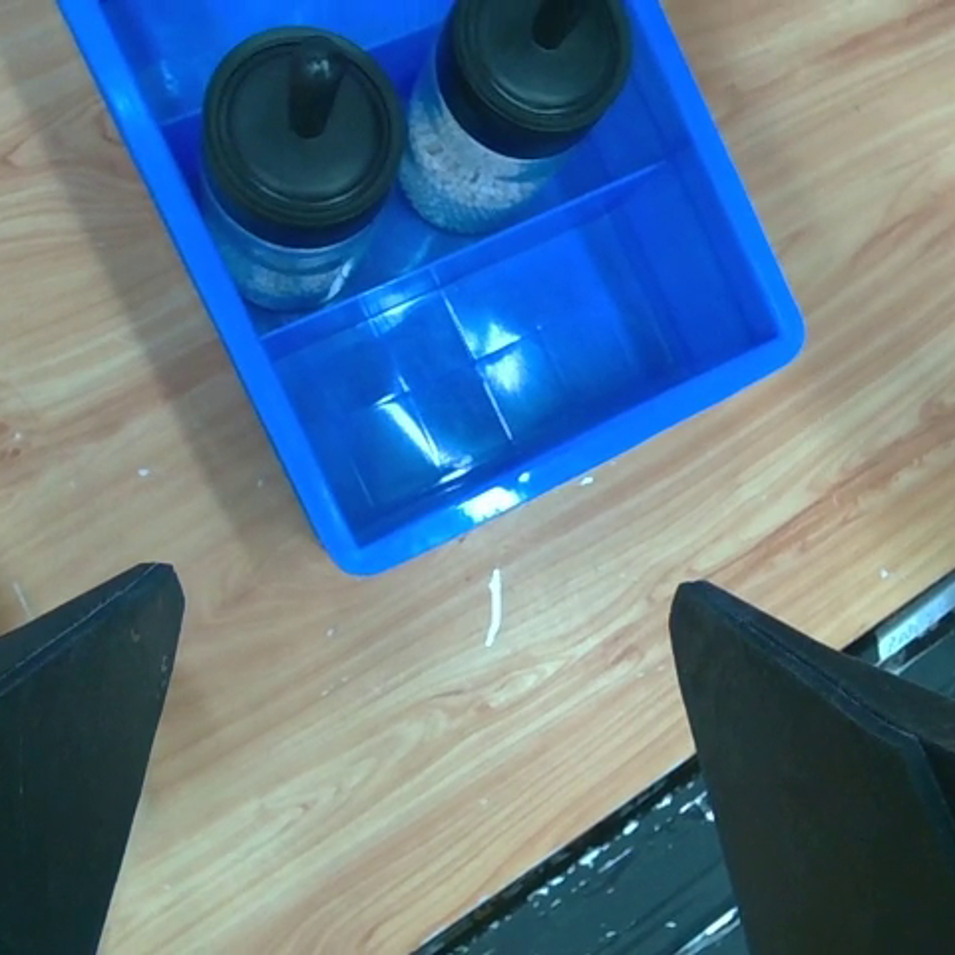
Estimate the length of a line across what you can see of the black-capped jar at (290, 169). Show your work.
Actual size ~ 5.8 cm
Edge pixels: (205, 169), (398, 169)
Size in the image = 398 - 205 = 193 px
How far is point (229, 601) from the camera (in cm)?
36.1
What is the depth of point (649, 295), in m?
0.390
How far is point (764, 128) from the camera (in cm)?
42.1
